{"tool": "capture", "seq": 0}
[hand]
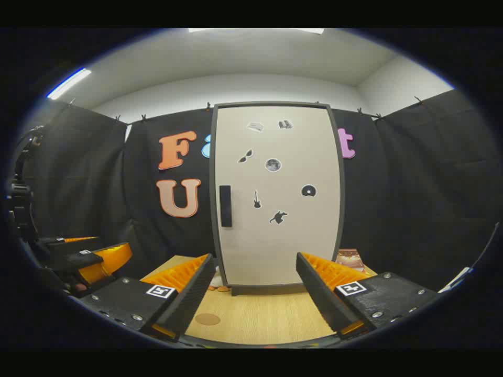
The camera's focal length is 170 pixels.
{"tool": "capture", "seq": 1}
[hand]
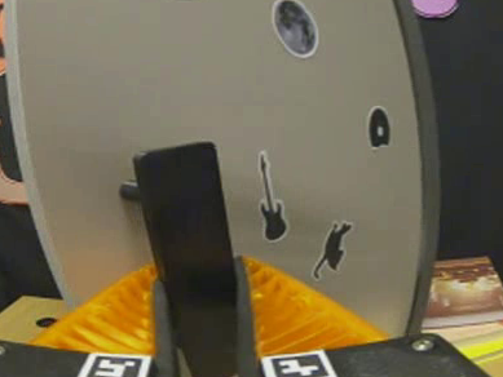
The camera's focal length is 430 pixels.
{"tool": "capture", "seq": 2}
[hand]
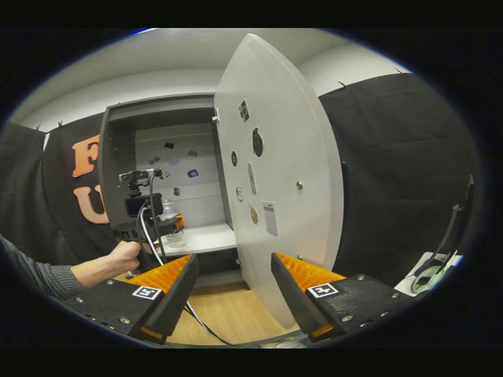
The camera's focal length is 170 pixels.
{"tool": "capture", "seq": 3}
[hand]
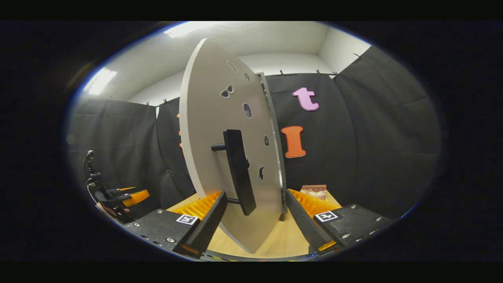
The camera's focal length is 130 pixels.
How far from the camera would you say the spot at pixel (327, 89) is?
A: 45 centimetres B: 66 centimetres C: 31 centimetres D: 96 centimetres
D
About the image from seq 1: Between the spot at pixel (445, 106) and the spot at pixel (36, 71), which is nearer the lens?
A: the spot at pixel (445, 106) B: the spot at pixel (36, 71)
B
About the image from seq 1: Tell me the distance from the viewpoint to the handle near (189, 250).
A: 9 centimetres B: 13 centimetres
B
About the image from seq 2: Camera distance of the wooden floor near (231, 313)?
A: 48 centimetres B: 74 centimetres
A
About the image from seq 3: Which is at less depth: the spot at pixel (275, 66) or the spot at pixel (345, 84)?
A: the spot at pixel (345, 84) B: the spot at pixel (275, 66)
A
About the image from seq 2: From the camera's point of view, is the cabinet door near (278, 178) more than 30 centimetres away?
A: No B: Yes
A
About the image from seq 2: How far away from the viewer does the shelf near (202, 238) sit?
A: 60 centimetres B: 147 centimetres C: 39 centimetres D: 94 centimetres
A
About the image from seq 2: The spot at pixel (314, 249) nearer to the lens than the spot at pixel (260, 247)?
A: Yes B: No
A
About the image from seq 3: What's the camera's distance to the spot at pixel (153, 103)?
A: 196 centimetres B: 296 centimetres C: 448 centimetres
A
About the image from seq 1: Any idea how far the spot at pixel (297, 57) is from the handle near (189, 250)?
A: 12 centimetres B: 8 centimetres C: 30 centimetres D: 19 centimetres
A
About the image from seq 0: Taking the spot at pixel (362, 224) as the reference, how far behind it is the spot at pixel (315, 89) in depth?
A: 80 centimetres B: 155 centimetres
A
